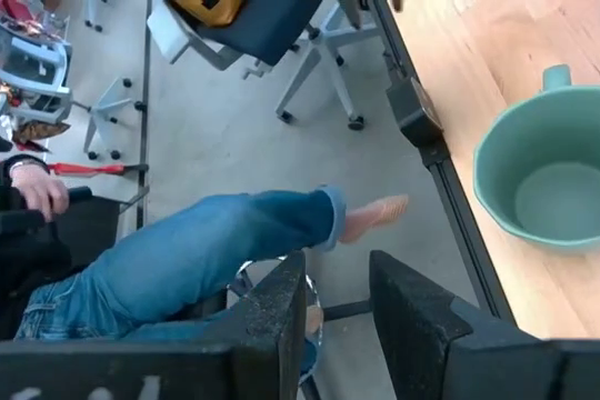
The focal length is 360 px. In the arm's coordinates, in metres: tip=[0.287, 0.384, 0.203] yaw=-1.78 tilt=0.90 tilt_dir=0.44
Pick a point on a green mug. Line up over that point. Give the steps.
Green mug: pixel (570, 160)
Where the gripper would land: (488, 298)
Offset right in the picture ~ 0.068 m
Offset up in the picture ~ 0.092 m
Picture right, in the arm's axes = (cos(yaw), sin(yaw)) = (cos(-1.78), sin(-1.78)) = (-0.208, -0.978)
Picture up, in the arm's axes = (-sin(yaw), cos(yaw)) = (0.978, -0.208)
Move = offset right * picture right + offset up * picture up = 0.068 * (-0.208, -0.978) + 0.092 * (0.978, -0.208) = (0.076, -0.086) m
Target = tip + move = (0.287, 0.384) + (0.076, -0.086) = (0.363, 0.298) m
Length of the move = sqrt(0.076**2 + (-0.086)**2) = 0.115 m
Lined up to begin with (within 0.02 m)? 0.115 >= 0.02, so no
